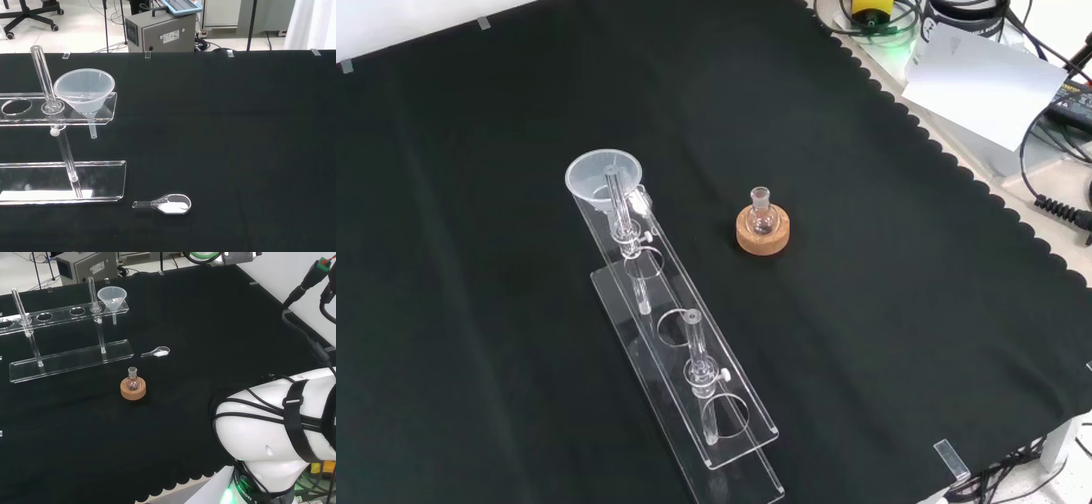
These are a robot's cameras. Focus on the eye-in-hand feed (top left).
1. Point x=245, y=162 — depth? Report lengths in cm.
68.6 cm from the camera.
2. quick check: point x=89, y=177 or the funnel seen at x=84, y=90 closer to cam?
The funnel seen at x=84, y=90, I think.
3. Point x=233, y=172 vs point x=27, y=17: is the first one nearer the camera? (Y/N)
Y
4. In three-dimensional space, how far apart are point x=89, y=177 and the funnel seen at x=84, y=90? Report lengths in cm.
My estimate is 20.1 cm.
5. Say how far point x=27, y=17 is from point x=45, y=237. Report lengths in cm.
Approximately 248.1 cm.
